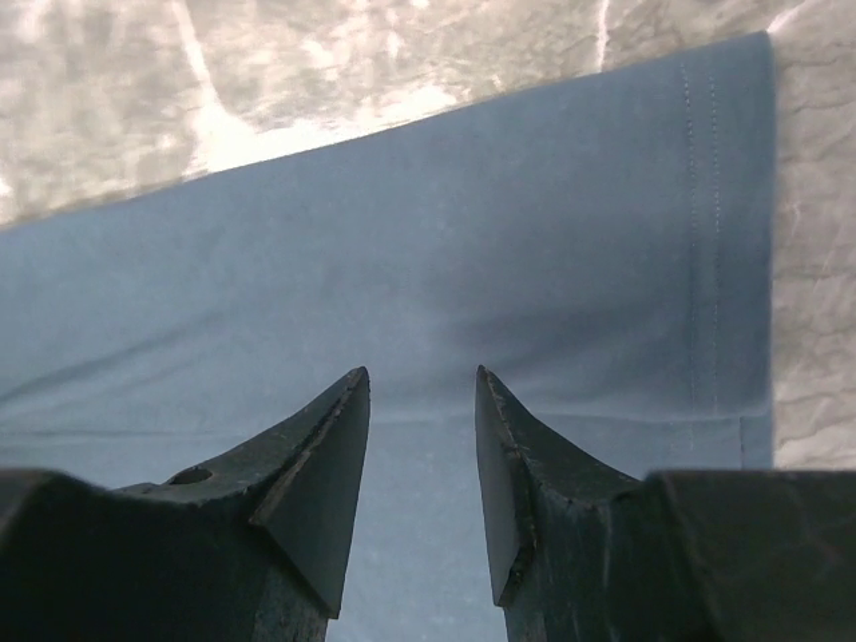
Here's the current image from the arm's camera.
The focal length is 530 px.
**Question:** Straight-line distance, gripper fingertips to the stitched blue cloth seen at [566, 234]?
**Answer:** 0.067m.

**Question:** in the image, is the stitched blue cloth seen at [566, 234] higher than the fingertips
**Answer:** Yes.

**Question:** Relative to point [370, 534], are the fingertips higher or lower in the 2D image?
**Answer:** Higher.

